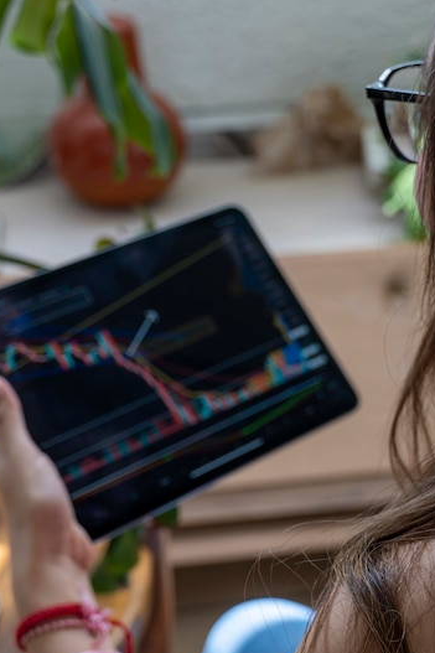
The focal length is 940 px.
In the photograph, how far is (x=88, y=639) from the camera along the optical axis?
595 millimetres

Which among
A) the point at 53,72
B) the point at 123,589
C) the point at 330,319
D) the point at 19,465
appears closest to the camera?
the point at 19,465

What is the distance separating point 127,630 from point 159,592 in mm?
111

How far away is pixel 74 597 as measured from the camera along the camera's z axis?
614mm

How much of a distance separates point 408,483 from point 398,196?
0.56 metres

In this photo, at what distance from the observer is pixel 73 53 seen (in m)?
0.81

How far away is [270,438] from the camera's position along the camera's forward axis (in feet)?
2.16

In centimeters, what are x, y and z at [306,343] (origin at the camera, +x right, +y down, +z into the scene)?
(7, 1, 68)

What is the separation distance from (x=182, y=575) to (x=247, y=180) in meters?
0.64

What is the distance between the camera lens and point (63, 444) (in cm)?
63

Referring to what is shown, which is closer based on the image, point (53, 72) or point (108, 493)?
point (108, 493)

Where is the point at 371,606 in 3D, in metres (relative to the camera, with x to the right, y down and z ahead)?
(0.07, 0.12, 0.41)

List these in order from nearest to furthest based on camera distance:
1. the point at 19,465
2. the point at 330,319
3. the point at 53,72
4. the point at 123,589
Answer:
1. the point at 19,465
2. the point at 123,589
3. the point at 330,319
4. the point at 53,72

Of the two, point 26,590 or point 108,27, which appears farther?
point 108,27

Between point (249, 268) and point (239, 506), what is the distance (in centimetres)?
48

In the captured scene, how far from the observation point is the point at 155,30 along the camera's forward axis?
1466 millimetres

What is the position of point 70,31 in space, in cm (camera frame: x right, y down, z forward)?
(-12, -24, 78)

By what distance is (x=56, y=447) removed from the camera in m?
0.63

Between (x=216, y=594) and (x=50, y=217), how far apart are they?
0.61 metres

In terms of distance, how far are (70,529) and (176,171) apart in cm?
90

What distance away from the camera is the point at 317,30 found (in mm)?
1496

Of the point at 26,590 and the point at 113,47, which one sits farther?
the point at 113,47

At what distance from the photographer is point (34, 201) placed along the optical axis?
1493 mm
